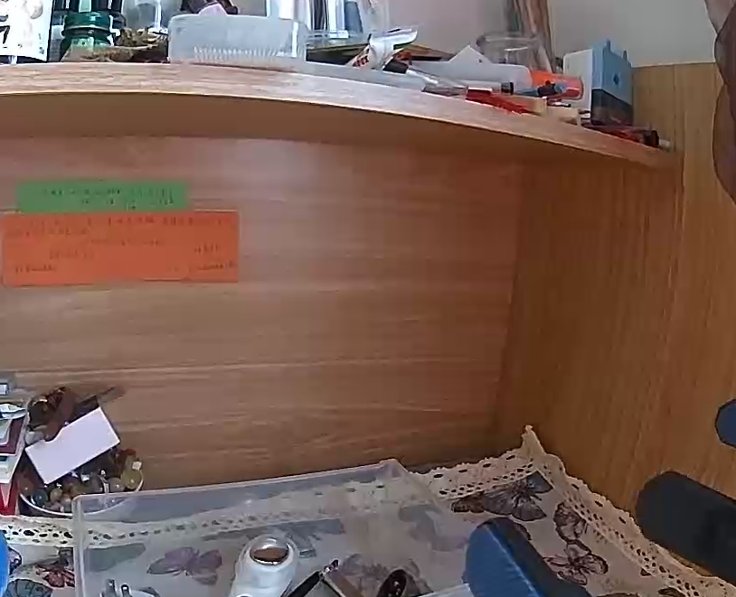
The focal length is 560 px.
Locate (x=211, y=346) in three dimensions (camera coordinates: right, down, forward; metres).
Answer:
(-0.142, 0.043, 0.489)

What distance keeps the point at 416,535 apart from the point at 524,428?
20.6cm

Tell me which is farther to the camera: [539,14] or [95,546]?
[539,14]

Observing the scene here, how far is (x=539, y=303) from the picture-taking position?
58.6 centimetres

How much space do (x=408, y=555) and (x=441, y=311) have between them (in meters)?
0.261

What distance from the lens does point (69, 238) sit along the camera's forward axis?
413 mm

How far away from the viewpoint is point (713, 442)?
38.1 centimetres

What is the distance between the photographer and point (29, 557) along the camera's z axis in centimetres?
32.0

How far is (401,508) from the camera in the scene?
425 millimetres

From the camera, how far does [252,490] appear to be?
0.389 metres

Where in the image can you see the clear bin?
(267, 577)

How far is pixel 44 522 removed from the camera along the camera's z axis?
0.335 metres

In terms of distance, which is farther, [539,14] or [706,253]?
[539,14]

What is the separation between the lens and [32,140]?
0.380 m

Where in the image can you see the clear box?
(239, 495)

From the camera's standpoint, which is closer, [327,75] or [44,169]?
[327,75]

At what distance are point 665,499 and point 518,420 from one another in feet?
1.646

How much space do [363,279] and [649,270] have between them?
0.900 feet

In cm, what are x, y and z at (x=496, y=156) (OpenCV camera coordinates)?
(13.2, -14.1, 53.5)
